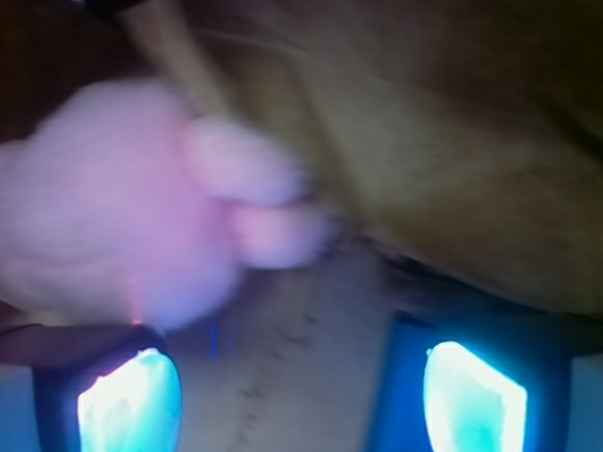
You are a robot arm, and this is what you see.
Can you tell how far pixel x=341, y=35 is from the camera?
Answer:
Along the camera's viewing axis, pixel x=341, y=35 is 9.3 cm out.
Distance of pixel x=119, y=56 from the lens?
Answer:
Pixel x=119, y=56 has a depth from the camera of 9.0 cm.
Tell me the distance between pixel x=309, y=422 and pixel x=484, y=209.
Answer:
The actual distance between pixel x=309, y=422 and pixel x=484, y=209 is close to 7.5 cm.
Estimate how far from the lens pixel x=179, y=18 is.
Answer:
Seen from the camera, pixel x=179, y=18 lies at a depth of 8.9 cm.
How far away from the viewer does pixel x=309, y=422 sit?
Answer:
Measured from the camera, pixel x=309, y=422 is 9.0 cm away.
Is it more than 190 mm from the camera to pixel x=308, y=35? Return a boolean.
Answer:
false
